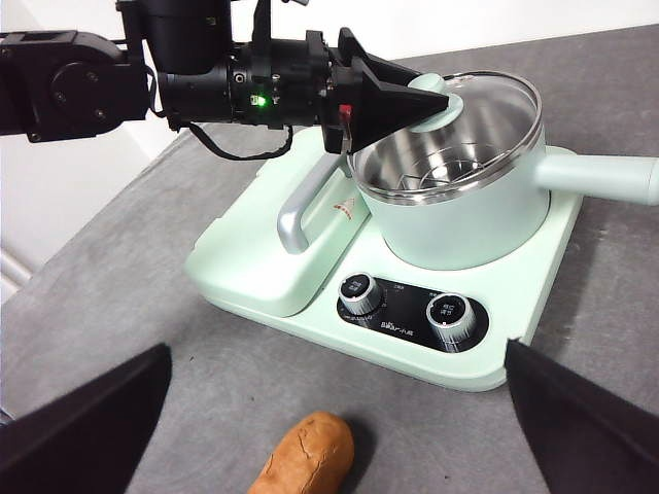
**Question:** is the lid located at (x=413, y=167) right of my fingertips? True or false?
**Answer:** true

**Question:** Versus the potato, is the lid further right or further left in the image?
**Answer:** right

**Question:** To reach the lid, which vertical direction in the picture must the potato travel?
**Answer:** up

